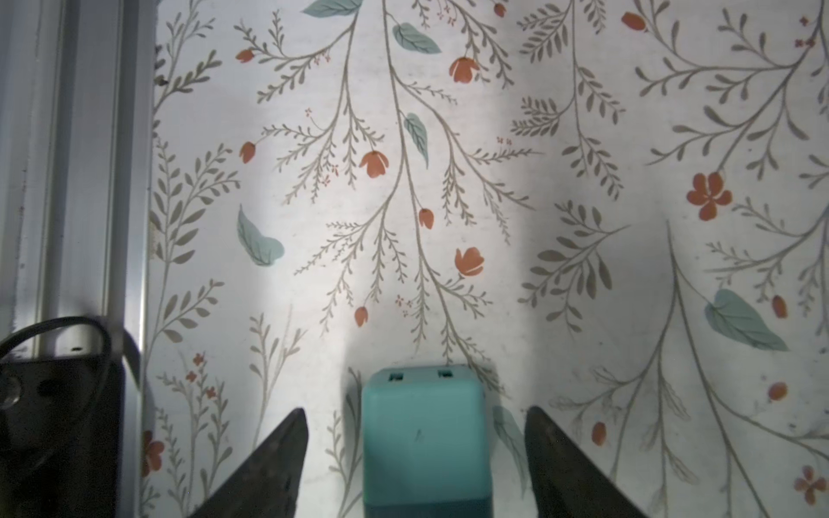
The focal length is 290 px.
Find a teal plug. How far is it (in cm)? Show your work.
Position in the image: (424, 443)
Endpoints: (362, 443), (488, 440)
Size in pixels = sqrt((488 - 362)**2 + (443 - 440)**2) = 126 px
Actual size ~ 4.1 cm
Depth = focal length * actual size / size in pixels = 290 * 4.1 / 126 = 9.4 cm
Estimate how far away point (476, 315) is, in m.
0.121
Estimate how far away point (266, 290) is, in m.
0.125
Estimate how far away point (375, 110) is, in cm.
13.2
